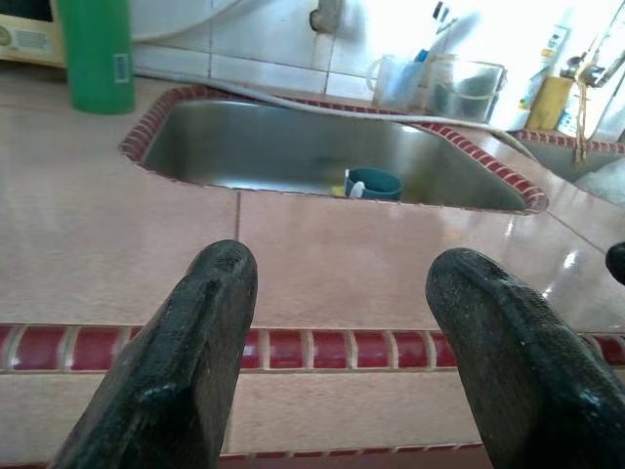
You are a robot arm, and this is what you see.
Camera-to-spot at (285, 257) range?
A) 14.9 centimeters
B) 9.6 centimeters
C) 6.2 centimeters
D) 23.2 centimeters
D) 23.2 centimeters
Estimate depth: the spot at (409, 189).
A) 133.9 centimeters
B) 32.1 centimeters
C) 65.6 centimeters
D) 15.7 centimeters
C) 65.6 centimeters
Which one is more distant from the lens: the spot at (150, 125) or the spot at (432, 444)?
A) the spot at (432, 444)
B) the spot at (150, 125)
B) the spot at (150, 125)
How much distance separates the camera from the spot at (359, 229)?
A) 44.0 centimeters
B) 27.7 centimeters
B) 27.7 centimeters
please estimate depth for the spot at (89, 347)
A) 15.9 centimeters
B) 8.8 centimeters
A) 15.9 centimeters
